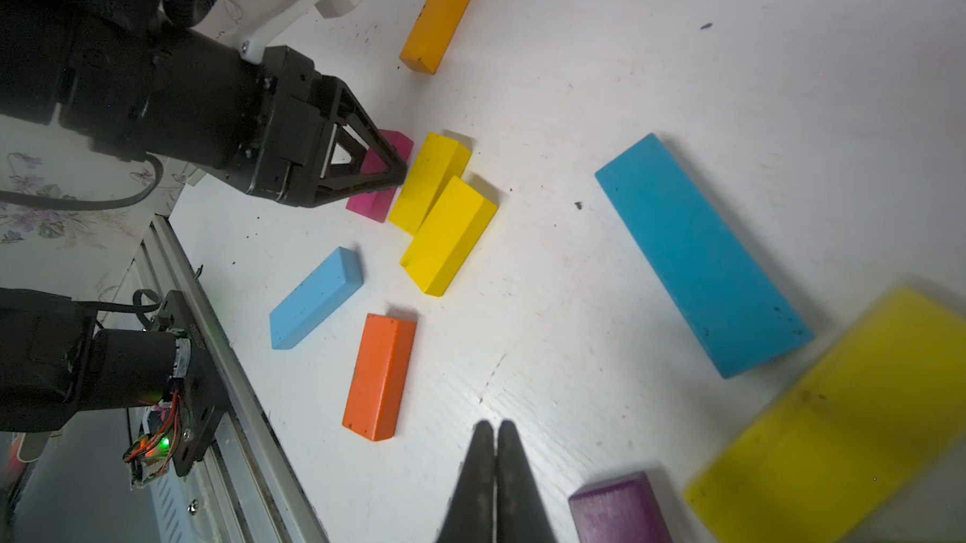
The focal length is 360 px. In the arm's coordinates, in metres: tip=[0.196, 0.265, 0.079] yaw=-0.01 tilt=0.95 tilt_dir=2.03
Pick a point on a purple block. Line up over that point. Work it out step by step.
Purple block: at (619, 513)
Going straight down, the gripper lands at: (578, 417)
Gap right in the image ≈ 0.016 m
Gap up in the image ≈ -0.028 m
Image right, in the arm's axes = (cos(yaw), sin(yaw)) = (cos(-0.01), sin(-0.01)) = (1.000, -0.010)
Image up, in the arm's axes = (-sin(yaw), cos(yaw)) = (0.010, 1.000)
Move = gap right × image right + gap up × image up = 0.016 × (1.000, -0.010) + (-0.028) × (0.010, 1.000) = (0.016, -0.028) m
Goal = tip + move = (0.196, 0.265) + (0.016, -0.028) = (0.212, 0.237) m
Length of the move = √(0.016² + (-0.028)²) = 0.032 m
Already lined up (within 0.02 m)? 0.032 ≥ 0.02, so no
